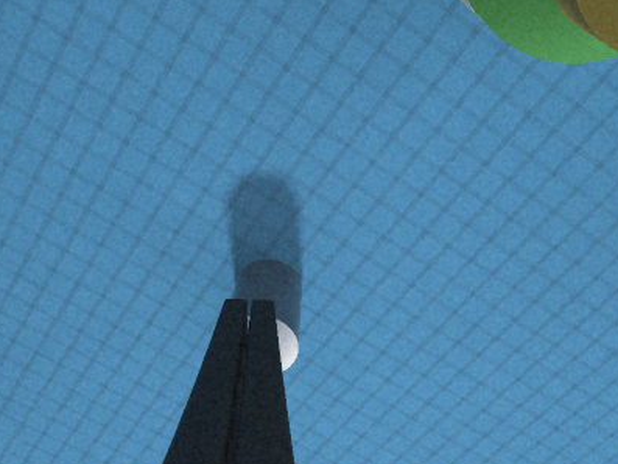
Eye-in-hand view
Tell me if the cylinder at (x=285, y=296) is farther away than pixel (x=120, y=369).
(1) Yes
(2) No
2
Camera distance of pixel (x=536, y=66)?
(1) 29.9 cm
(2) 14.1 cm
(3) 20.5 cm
3
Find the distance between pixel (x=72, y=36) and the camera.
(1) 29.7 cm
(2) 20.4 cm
2
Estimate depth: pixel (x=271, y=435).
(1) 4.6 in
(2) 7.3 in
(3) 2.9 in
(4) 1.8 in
1
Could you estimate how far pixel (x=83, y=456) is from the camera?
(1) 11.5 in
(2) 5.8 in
1
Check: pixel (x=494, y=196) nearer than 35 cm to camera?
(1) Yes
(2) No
1
